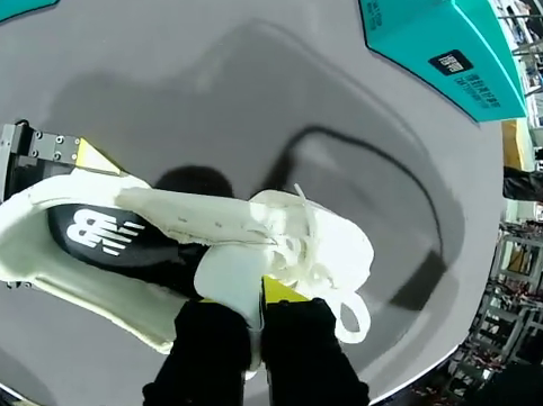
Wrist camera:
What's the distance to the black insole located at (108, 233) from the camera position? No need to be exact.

Estimated at 14 cm.

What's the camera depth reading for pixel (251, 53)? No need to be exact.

20 cm or so.

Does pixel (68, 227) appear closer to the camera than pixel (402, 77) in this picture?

yep

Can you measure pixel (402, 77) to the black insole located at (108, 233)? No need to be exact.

Roughly 38 cm.

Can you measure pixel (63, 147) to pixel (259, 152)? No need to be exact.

About 17 cm.

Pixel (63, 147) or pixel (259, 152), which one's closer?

Going with pixel (63, 147).

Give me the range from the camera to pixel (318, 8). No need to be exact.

About 22 cm from the camera.

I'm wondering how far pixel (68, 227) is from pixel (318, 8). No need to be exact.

Best guess: 34 cm.

